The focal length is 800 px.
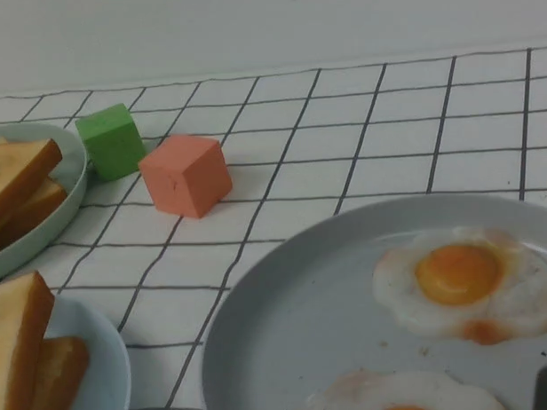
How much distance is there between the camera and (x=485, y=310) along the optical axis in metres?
0.346

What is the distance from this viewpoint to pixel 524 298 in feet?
1.130

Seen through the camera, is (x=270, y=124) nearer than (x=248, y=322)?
No

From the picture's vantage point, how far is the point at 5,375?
0.324m

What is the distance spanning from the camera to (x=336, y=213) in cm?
44.2

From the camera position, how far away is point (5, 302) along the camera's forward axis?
36.9cm

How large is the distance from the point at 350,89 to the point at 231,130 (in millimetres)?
87

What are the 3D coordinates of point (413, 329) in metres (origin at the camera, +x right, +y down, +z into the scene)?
(0.061, 0.055, 0.351)

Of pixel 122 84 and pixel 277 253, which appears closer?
pixel 277 253

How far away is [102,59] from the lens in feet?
2.114

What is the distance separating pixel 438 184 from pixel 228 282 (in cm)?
12.8

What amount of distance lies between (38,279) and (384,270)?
0.165 metres

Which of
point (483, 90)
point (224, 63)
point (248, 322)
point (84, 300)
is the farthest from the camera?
point (224, 63)

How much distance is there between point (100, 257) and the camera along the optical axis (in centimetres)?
46.1

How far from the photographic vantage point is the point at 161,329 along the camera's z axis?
39.6cm

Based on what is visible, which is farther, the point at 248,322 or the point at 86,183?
the point at 86,183

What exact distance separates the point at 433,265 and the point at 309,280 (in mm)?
62

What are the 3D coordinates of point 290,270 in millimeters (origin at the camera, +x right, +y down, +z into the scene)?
(8, 32, 393)

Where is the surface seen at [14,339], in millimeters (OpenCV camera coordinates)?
(-111, 58, 344)

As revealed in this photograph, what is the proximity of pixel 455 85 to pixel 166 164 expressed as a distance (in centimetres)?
19.7

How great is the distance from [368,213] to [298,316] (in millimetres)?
65

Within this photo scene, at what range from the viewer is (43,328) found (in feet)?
1.210

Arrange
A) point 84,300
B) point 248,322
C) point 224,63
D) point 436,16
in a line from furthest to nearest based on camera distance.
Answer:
point 224,63
point 436,16
point 84,300
point 248,322
